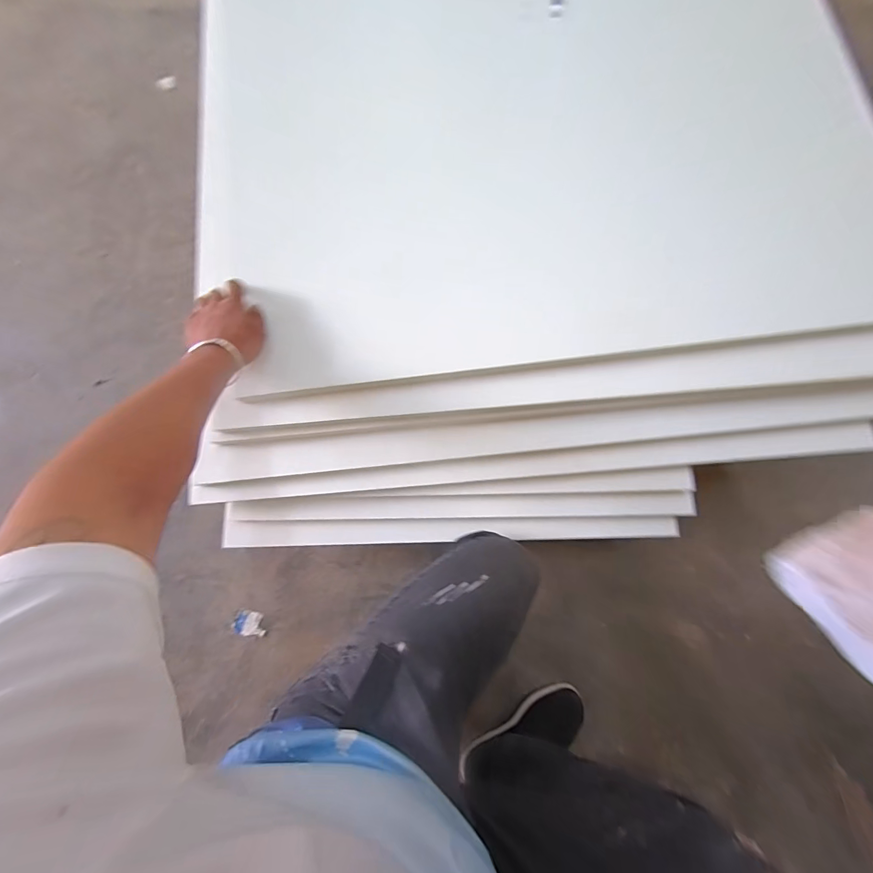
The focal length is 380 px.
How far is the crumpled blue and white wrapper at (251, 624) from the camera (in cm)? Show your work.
Endpoints: (231, 628), (265, 628)
Real size ≈ 6.6 cm
Apparent size = 265 - 231 = 34 px
Distance = focal length × real size / apparent size = 380 × 6.6 / 34 = 73.8 cm
